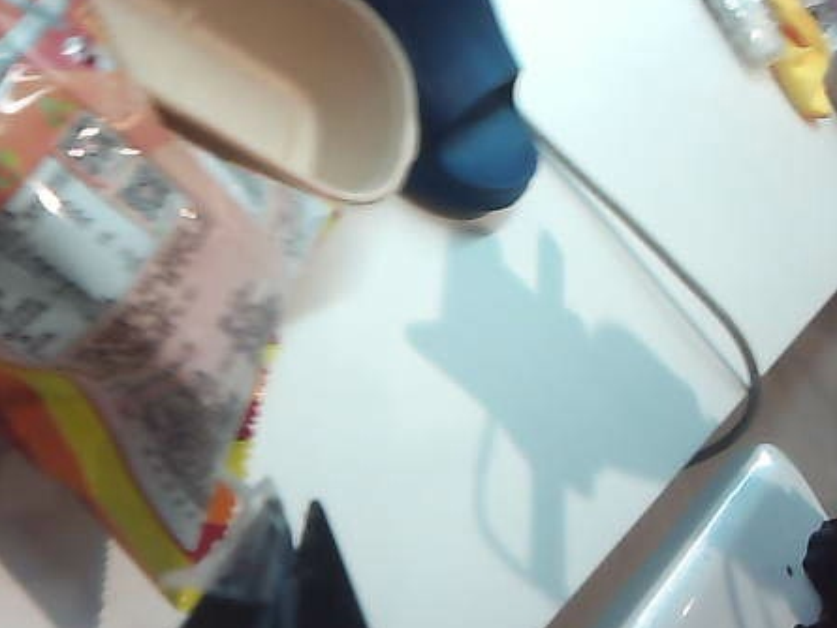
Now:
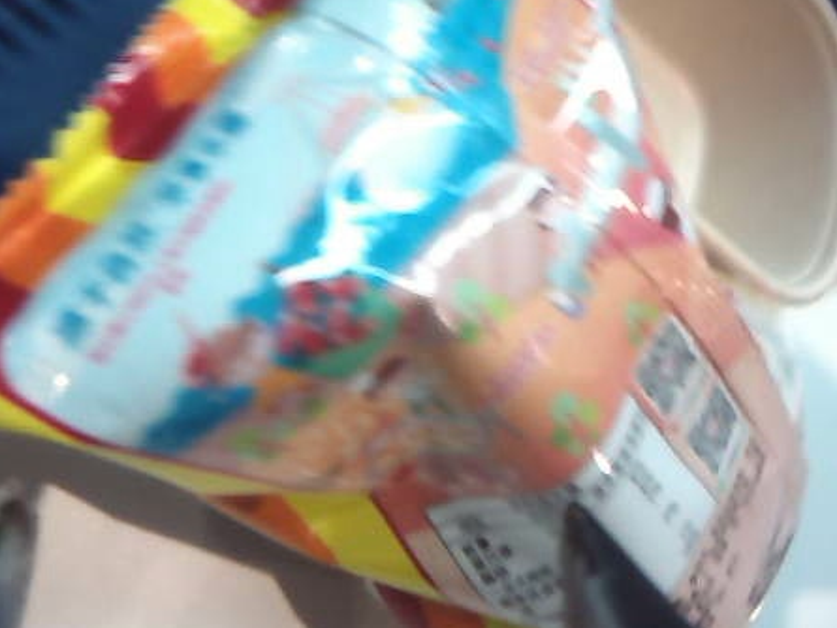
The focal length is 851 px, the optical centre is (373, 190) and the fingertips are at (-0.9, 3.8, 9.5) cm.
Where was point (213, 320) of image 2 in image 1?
out of view
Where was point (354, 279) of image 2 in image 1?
out of view
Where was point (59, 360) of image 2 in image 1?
out of view
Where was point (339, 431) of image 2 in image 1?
out of view
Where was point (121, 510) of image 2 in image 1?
out of view
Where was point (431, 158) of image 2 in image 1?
out of view
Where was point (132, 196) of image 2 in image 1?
out of view
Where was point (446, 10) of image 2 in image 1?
out of view
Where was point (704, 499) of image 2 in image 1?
[141, 236]
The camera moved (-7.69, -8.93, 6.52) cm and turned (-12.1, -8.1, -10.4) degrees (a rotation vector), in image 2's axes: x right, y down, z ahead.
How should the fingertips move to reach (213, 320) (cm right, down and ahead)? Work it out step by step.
In image 1: out of view, so can't triangulate
Estimated depth ≈ 10.0 cm
Right of the camera = (x − centre x) × depth ÷ focal length = (213 − 373) × 10.0 ÷ 851 = -1.9 cm
Down from the camera = (y − centre y) × depth ÷ focal length = (320 − 190) × 10.0 ÷ 851 = 1.5 cm
Offset = (right, down, depth) − fingertips = (-1.9, 1.5, 10.0) − (-0.9, 3.8, 9.5) = (-1.0, -2.3, 0.5) cm
Is that point where the fingertips would close? no
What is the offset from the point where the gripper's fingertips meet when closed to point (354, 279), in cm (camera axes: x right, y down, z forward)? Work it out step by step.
In image 1: out of view, so can't triangulate
Estimated depth ≈ 10.6 cm
Right of the camera = (x − centre x) × depth ÷ focal length = (354 − 373) × 10.6 ÷ 851 = -0.2 cm
Down from the camera = (y − centre y) × depth ÷ focal length = (279 − 190) × 10.6 ÷ 851 = 1.1 cm
Offset = (right, down, depth) − fingertips = (-0.2, 1.1, 10.6) − (-0.9, 3.8, 9.5) = (0.7, -2.7, 1.1) cm
Is that point where the fingertips would close? no
